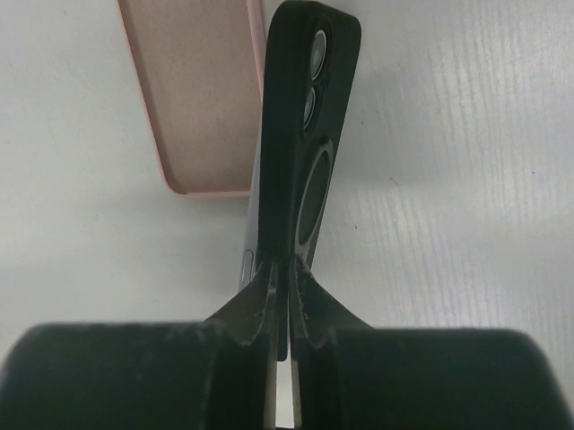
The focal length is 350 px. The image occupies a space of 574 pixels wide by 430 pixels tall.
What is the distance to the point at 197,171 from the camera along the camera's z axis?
8.37 inches

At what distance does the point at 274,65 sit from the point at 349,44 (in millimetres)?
58

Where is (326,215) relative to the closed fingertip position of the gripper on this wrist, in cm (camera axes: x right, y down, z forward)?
(2.3, -2.0, 5.1)

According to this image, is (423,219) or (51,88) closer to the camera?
(423,219)

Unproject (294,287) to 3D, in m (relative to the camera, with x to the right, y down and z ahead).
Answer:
(0.002, 0.020, 0.105)

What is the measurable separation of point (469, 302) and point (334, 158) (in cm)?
11.3

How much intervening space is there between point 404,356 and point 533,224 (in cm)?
17.7

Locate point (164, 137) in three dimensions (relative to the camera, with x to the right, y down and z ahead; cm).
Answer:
(-7.4, -4.9, 20.9)

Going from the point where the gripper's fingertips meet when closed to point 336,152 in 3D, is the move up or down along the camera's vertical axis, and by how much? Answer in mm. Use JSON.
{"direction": "up", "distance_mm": 53}

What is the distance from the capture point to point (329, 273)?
0.709 ft

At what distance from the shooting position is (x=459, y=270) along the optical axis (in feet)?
0.626

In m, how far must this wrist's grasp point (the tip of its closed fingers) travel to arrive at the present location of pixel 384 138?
0.080

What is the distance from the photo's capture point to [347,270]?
0.694 ft

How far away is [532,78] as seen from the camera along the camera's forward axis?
147 mm

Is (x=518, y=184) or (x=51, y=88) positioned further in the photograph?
(x=51, y=88)

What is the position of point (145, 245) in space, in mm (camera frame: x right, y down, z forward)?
(-102, 18, 251)

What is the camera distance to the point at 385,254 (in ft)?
0.657

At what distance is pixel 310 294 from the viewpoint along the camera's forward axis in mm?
98

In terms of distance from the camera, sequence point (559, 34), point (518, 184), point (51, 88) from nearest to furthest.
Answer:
point (559, 34) → point (518, 184) → point (51, 88)

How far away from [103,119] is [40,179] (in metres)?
0.083

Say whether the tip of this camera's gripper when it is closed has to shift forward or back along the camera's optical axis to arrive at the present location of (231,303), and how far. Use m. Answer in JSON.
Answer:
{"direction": "back", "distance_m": 0.057}

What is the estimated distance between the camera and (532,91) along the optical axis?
0.149 m

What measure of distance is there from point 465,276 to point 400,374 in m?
0.184

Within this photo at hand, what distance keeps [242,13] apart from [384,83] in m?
0.077

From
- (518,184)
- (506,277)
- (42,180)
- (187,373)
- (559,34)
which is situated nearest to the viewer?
(187,373)

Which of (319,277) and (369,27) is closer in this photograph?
(369,27)

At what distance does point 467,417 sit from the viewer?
2.9 centimetres
